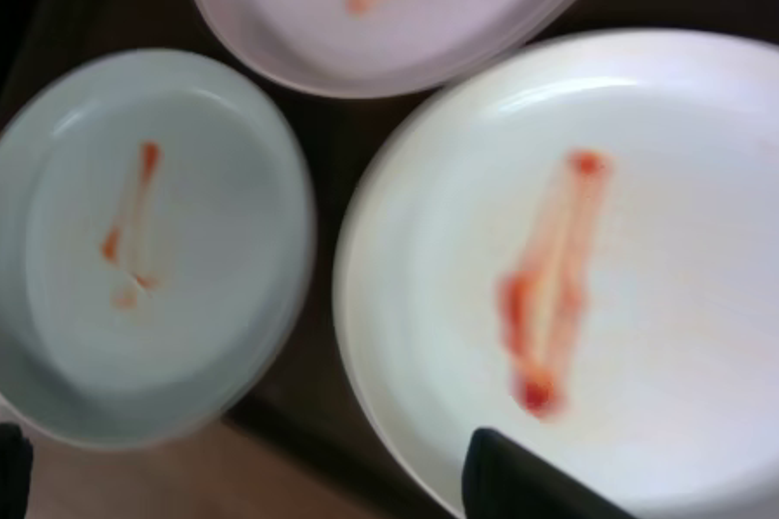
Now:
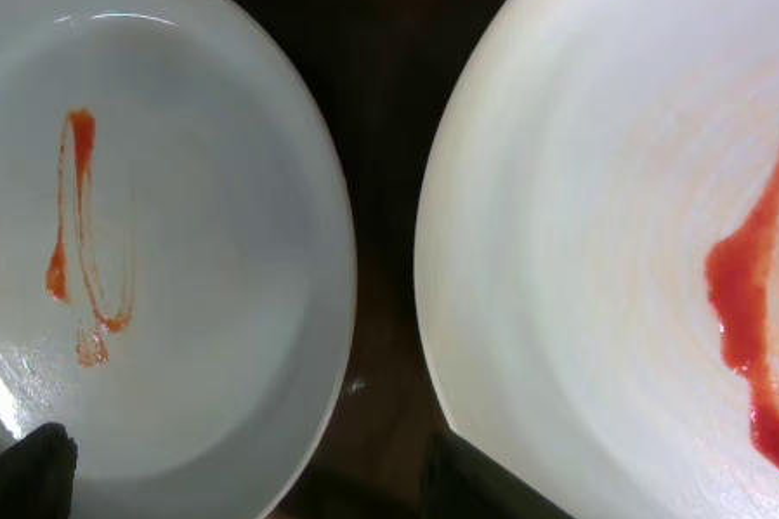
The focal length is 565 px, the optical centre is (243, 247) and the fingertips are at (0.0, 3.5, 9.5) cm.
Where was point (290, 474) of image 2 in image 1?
[239, 388]
